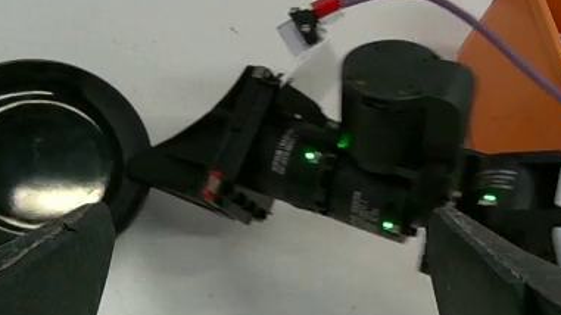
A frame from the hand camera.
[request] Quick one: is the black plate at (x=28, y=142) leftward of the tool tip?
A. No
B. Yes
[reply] B
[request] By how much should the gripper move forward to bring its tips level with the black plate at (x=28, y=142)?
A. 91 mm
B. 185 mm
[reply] B
